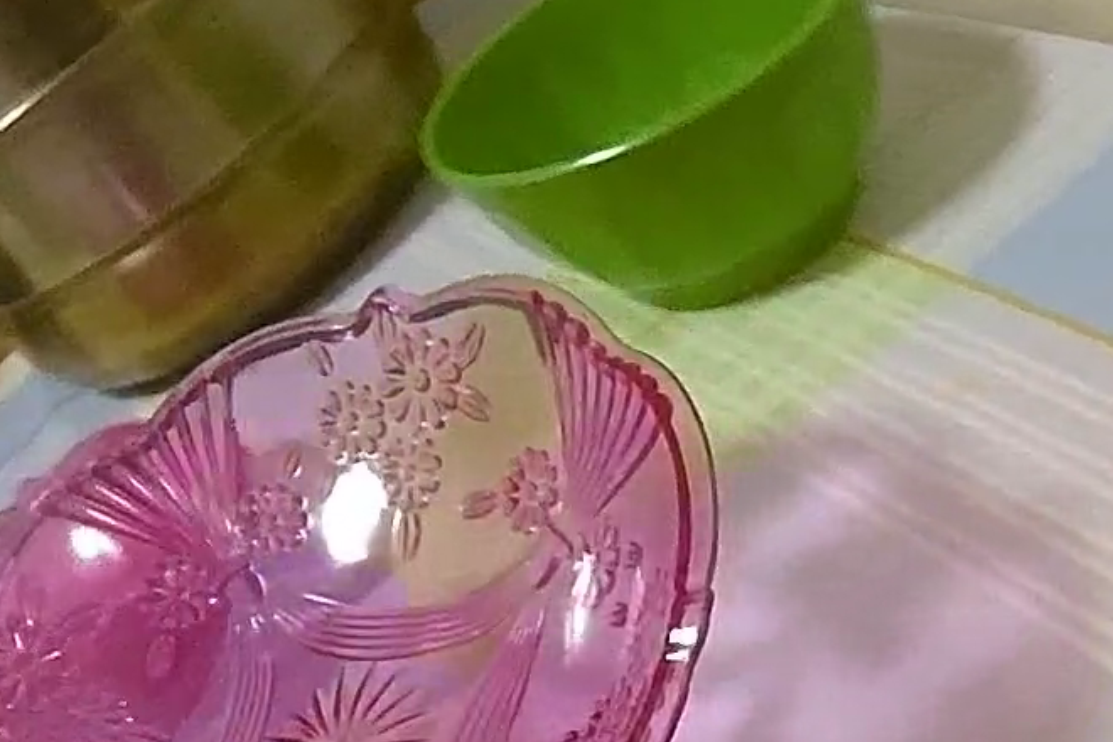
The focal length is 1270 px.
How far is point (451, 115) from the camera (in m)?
0.402
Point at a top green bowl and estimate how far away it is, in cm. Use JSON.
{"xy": [631, 81], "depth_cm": 43.6}
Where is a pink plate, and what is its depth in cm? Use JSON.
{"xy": [405, 545], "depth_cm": 21.1}
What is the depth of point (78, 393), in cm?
61.3
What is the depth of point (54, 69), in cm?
44.1
